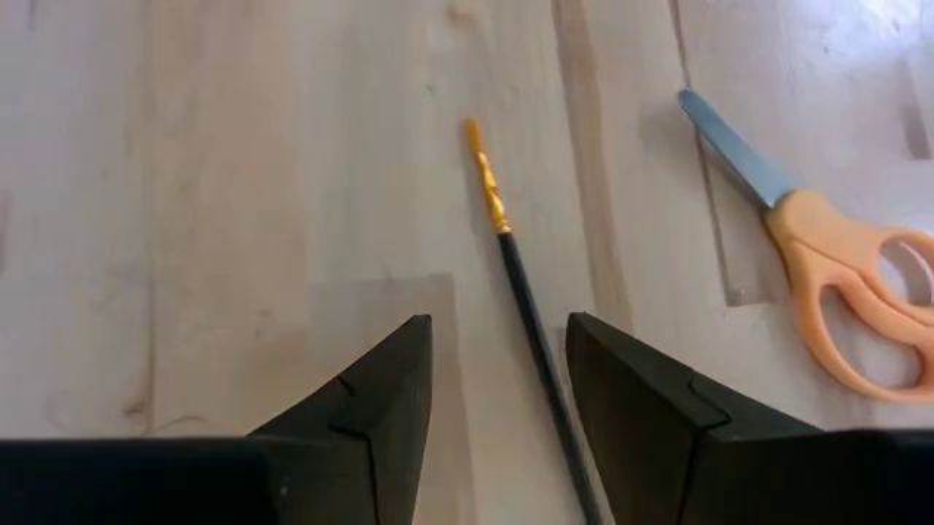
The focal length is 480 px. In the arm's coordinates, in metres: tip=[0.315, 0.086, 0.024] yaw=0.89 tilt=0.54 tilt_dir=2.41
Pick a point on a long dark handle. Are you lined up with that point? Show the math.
Long dark handle: pixel (549, 381)
Where the gripper would land: (495, 339)
Gap right in the image: about 0.016 m
Gap up in the image: about -0.013 m
Image right, in the arm's axes = (cos(yaw), sin(yaw)) = (cos(0.89), sin(0.89)) = (0.629, 0.777)
Image up, in the arm's axes = (-sin(yaw), cos(yaw)) = (-0.777, 0.629)
Move = gap right * image right + gap up * image up = 0.016 * (0.629, 0.777) + (-0.013) * (-0.777, 0.629) = (0.020, 0.004) m
New position = tip + move = (0.315, 0.086) + (0.020, 0.004) = (0.335, 0.090) m
Length of the move = sqrt(0.020^2 + 0.004^2) = 0.02040 m
Lined up (within 0.02 m)? 0.02040 >= 0.02, so no
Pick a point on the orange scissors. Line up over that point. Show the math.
Orange scissors: pixel (828, 245)
Where the gripper would land: (495, 339)
Gap right in the image: about 0.106 m
Gap up in the image: about 0.029 m
Image right, in the arm's axes = (cos(yaw), sin(yaw)) = (cos(0.89), sin(0.89)) = (0.629, 0.777)
Image up, in the arm's axes = (-sin(yaw), cos(yaw)) = (-0.777, 0.629)
Move = gap right * image right + gap up * image up = 0.106 * (0.629, 0.777) + 0.029 * (-0.777, 0.629) = (0.044, 0.101) m
New position = tip + move = (0.315, 0.086) + (0.044, 0.101) = (0.359, 0.187) m
Length of the move = sqrt(0.044^2 + 0.101^2) = 0.110 m
Lined up before moving (within 0.02 m)? 0.110 >= 0.02, so no
